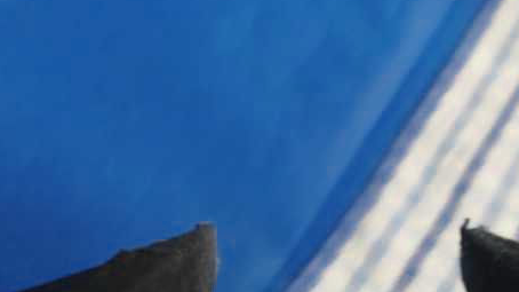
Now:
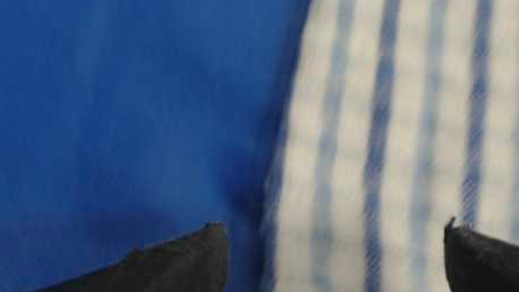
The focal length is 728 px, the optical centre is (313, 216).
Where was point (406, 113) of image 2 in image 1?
out of view
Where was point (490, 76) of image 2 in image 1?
out of view
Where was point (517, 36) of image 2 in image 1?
out of view
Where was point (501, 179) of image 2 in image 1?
out of view
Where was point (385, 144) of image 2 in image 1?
out of view
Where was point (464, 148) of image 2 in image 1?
out of view
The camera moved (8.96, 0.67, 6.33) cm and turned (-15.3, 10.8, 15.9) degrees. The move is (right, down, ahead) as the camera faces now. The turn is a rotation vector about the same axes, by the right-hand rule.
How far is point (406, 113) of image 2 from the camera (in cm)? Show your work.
Match in image 1: out of view, so can't triangulate
Depth by eye: about 19.9 cm
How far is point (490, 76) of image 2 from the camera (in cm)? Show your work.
Match in image 1: out of view, so can't triangulate
Depth by eye: about 20.6 cm
